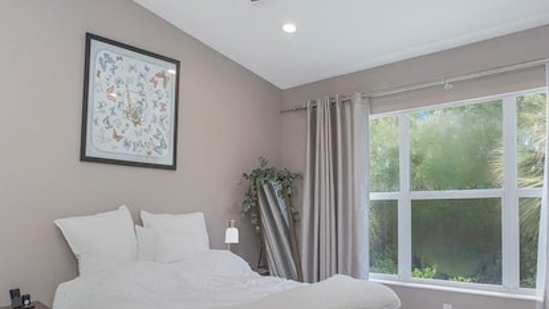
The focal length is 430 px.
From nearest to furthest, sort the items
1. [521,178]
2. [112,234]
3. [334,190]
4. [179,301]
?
1. [179,301]
2. [112,234]
3. [521,178]
4. [334,190]

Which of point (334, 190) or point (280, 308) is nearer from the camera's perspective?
point (280, 308)

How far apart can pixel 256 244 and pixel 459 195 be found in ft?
6.84

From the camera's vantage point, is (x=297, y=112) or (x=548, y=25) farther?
(x=297, y=112)

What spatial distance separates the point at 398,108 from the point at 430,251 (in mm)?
1422

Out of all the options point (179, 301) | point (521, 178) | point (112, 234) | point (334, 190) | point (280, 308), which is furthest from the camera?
point (334, 190)

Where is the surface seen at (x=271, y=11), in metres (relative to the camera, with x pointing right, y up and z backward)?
(-0.04, 1.20, -3.74)

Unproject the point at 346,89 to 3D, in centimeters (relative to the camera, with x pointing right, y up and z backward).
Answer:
(75, 68, -469)

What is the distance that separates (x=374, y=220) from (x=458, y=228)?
80 centimetres

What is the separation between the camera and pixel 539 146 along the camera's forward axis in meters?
3.74

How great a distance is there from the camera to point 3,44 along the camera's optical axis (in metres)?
2.84

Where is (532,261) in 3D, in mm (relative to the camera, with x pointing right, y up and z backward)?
(2108, -890, -3652)

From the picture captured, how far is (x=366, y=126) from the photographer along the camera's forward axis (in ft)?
14.7

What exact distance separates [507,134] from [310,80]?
203cm

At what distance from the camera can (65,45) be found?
3190 millimetres

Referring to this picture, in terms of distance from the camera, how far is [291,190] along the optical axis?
4647mm

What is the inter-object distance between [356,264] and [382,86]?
5.86 feet

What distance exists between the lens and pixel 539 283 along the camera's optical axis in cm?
346

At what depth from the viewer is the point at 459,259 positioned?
4.00m

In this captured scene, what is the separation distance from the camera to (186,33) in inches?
163

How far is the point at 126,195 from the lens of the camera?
350 cm

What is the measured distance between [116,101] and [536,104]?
345cm

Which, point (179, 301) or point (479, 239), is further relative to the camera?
point (479, 239)
